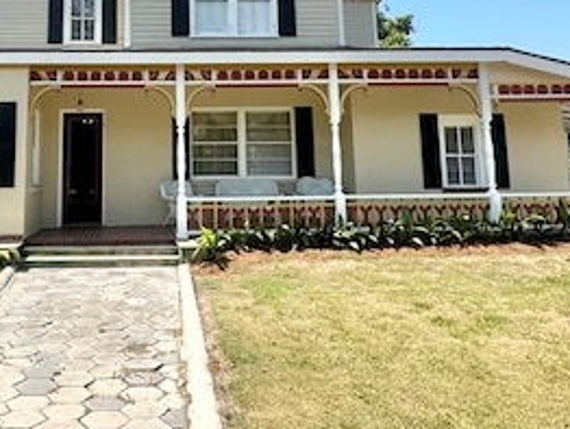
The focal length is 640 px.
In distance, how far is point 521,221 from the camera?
12926 millimetres

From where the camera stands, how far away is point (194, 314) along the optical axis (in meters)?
7.28

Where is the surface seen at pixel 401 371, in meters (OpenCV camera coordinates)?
(0.87, 1.20, 5.81)

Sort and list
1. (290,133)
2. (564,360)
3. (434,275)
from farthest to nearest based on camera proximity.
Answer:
(290,133), (434,275), (564,360)

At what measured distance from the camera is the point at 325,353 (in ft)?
20.2

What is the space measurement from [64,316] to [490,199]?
27.8ft

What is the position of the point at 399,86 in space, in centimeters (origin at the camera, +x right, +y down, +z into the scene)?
(217, -259, 1303)

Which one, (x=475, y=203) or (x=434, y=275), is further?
(x=475, y=203)

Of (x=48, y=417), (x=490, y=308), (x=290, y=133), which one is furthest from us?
(x=290, y=133)

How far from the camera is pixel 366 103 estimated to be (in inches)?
541

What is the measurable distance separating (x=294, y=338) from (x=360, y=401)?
5.16ft

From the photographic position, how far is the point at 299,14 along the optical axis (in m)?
14.0

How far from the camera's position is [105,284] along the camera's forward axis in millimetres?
8823

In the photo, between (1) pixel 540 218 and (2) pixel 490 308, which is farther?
(1) pixel 540 218

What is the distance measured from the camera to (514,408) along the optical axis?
17.0 feet

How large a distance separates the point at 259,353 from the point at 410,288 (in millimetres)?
3541

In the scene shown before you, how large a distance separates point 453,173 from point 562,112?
3026 millimetres

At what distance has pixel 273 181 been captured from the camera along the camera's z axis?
518 inches

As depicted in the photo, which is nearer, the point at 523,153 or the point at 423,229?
the point at 423,229

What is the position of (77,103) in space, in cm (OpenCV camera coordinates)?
(-436, -230, 1275)

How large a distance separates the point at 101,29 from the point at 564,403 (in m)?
12.5

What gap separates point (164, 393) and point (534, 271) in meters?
6.96

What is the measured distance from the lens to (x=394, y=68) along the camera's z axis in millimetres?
12545
